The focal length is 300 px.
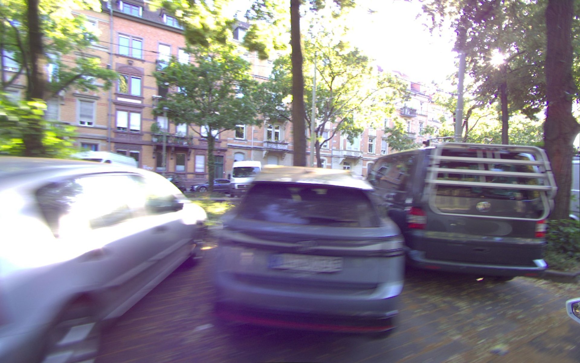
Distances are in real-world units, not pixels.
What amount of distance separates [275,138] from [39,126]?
30.8m

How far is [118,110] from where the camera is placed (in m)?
28.6

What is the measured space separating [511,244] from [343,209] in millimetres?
2770

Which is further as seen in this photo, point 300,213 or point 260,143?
point 260,143

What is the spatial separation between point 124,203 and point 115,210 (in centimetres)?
18

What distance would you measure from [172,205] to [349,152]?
40579 millimetres

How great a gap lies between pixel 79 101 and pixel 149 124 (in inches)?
233

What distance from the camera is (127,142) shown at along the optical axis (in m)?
29.0

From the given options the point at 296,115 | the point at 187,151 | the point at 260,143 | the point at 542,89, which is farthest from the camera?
the point at 260,143

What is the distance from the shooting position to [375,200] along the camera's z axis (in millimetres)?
2724

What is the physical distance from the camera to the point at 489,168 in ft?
12.5

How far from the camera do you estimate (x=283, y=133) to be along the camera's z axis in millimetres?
38018

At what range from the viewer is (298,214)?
2301 millimetres

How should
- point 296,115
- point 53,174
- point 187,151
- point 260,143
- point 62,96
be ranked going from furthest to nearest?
point 260,143, point 187,151, point 62,96, point 296,115, point 53,174

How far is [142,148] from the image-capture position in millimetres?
29689

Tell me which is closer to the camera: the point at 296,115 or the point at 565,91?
the point at 565,91

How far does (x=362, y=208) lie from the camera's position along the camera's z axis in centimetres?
248

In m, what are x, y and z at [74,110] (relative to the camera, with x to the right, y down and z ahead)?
(-19.58, -6.30, 26.69)

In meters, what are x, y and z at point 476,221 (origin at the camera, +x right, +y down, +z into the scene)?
(2.42, 0.48, 3.91)

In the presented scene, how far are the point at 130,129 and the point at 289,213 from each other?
103ft

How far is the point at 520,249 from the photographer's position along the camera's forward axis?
3844 millimetres

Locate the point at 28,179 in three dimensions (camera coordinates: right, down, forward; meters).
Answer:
(-1.66, -0.02, 1.87)
